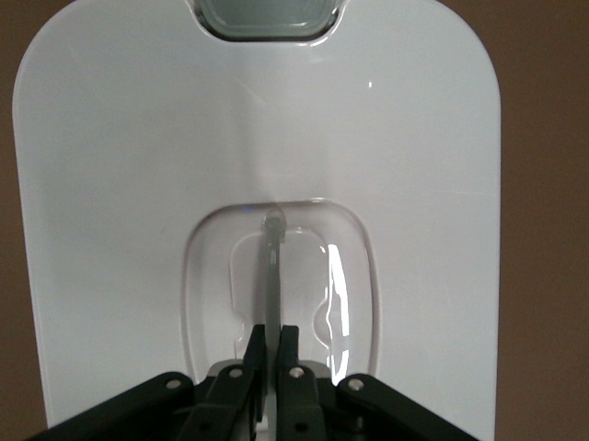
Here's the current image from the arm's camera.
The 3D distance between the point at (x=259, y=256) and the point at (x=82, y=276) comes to 8 cm.
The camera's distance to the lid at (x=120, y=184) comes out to 16 cm.
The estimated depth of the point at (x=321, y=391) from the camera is 11 cm.
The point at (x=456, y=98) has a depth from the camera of 17 cm.
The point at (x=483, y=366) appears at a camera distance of 19 cm.
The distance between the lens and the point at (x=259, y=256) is 18 cm.
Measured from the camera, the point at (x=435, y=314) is 19 cm away.
